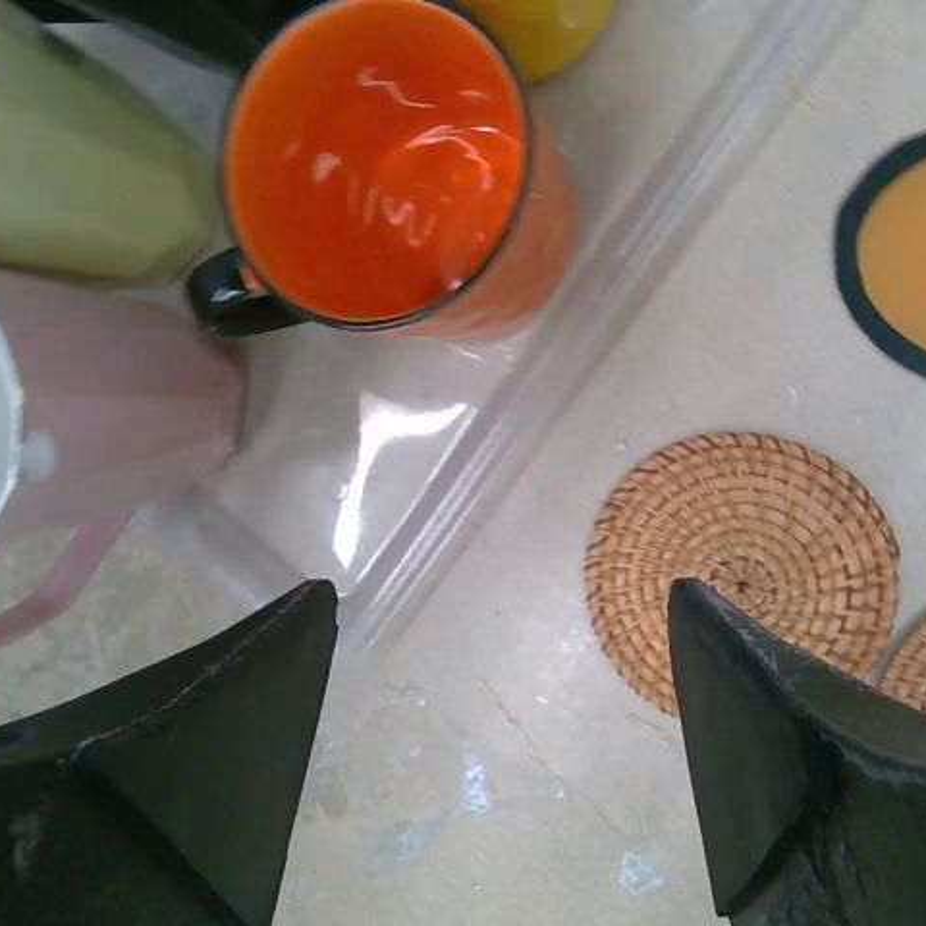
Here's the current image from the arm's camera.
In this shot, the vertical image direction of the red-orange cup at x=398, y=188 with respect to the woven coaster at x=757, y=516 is up.
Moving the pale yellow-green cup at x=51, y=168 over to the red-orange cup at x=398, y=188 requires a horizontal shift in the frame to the right.
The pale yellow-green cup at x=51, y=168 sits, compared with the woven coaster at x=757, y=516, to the left in the photo.
